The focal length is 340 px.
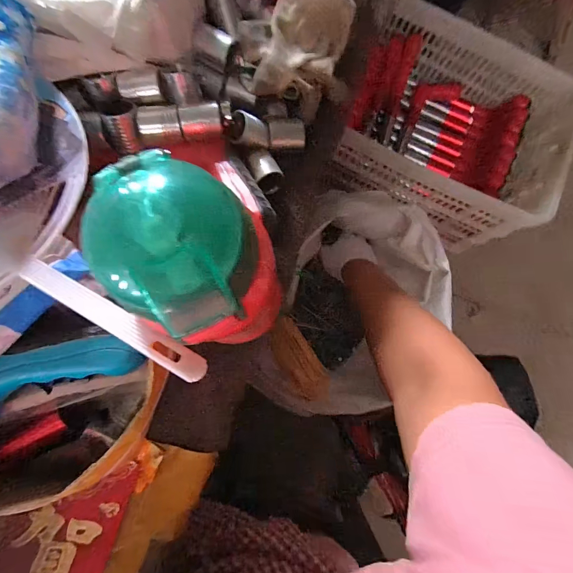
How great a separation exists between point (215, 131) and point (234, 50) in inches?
3.45

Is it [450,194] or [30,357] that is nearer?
[30,357]

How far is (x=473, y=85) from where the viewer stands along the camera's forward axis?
2.709 feet

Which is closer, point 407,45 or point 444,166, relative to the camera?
point 407,45

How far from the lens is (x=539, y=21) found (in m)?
1.00

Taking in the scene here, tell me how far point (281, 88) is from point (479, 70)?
0.76 metres

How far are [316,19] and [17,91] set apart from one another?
239 millimetres

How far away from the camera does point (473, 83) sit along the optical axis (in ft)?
2.70

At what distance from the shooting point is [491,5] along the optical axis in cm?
109.9

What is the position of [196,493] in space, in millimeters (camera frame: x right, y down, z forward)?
(-75, 172, 291)

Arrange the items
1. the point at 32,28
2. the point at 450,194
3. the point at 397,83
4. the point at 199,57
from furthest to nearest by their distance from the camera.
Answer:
the point at 397,83, the point at 450,194, the point at 199,57, the point at 32,28

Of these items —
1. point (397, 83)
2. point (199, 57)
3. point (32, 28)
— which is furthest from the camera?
point (397, 83)

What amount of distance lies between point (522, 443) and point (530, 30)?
1349 mm

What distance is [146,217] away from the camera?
11.7 centimetres

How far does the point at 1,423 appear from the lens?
0.22m

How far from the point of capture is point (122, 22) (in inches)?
9.04

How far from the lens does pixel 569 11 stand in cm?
93.7

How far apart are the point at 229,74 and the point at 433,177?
54.2cm

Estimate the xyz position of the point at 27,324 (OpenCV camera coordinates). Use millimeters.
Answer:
(-146, 21, 198)

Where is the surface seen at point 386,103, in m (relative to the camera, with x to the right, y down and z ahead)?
(0.249, -0.456, 0.842)

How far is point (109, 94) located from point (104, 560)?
0.38 m

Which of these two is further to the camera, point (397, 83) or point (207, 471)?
point (397, 83)

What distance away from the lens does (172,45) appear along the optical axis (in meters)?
0.28
